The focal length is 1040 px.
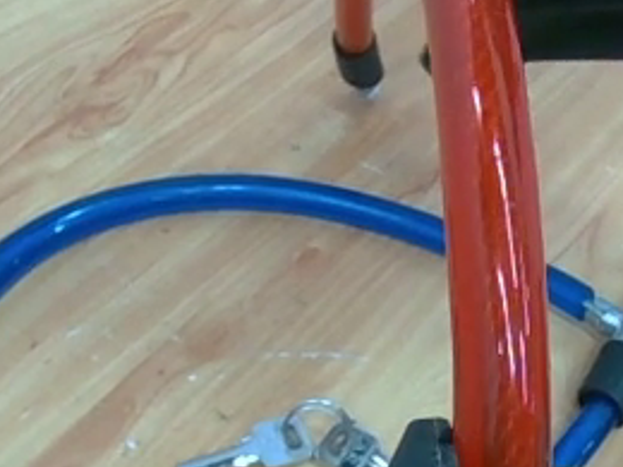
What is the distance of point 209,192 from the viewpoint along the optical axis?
1.264ft

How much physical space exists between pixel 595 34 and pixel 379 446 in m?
0.14

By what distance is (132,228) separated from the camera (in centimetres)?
38.3

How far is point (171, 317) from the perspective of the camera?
359mm

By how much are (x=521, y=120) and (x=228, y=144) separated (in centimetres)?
28.9

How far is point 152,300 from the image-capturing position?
1.193 ft

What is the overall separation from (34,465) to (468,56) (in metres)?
0.23

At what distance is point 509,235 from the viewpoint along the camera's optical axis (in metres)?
0.12

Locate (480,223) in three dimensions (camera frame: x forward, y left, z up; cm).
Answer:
(12.4, -2.0, 0.1)

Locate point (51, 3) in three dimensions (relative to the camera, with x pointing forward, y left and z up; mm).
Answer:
(455, 100, 90)

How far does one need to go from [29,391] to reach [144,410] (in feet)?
0.11

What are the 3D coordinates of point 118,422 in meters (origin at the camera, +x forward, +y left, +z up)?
(0.333, 0.058, -0.059)

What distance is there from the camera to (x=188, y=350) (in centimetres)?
35.1

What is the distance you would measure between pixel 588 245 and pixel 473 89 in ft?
0.91

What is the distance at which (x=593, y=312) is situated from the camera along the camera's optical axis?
354 mm

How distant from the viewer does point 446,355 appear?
355mm

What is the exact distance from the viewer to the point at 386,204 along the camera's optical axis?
1.261 ft
